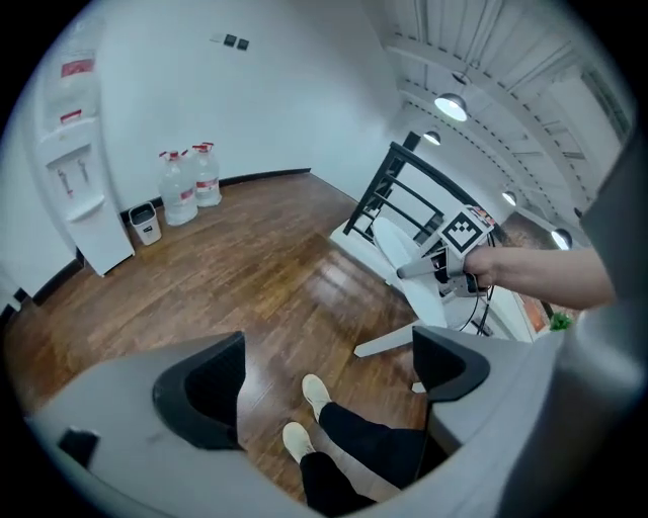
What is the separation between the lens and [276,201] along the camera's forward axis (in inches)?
64.73

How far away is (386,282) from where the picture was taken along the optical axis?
1423 mm

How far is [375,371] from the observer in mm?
805

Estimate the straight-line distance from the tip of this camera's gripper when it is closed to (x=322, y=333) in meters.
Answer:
0.866

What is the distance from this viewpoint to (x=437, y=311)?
30.8cm

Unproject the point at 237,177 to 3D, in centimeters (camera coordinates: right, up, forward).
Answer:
(-110.1, 95.2, 155.6)

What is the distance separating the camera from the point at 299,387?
61.4cm

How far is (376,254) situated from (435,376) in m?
1.471

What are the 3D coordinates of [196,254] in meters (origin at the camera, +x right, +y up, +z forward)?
(-0.899, 0.013, 0.849)

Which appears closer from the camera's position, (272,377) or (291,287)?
(272,377)

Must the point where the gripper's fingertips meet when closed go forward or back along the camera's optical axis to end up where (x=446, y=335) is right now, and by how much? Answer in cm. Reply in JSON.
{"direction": "back", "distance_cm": 2.7}

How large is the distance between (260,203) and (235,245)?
0.679 metres

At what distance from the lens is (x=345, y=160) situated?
10.811 feet

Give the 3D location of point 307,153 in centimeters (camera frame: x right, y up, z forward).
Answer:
(-37.5, 179.3, 233.6)

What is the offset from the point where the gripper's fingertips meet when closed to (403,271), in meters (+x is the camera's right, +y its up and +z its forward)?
(0.145, 0.022, 0.184)

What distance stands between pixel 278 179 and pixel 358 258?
66.66 inches

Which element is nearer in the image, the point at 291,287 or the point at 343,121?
the point at 291,287

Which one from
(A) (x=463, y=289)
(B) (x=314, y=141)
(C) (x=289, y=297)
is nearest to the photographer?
(A) (x=463, y=289)

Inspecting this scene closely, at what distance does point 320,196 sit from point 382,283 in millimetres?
1531

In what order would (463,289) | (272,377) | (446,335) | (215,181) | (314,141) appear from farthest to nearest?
(314,141)
(215,181)
(272,377)
(463,289)
(446,335)

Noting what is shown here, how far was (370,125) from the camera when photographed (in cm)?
327.0

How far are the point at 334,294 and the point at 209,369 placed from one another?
1.074 m

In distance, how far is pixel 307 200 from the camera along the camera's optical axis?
6.362 feet

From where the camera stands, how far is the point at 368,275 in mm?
1398

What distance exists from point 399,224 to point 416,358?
567.5 centimetres

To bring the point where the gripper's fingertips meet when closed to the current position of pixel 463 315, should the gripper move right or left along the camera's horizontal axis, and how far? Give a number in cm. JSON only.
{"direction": "right", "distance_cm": 42.8}
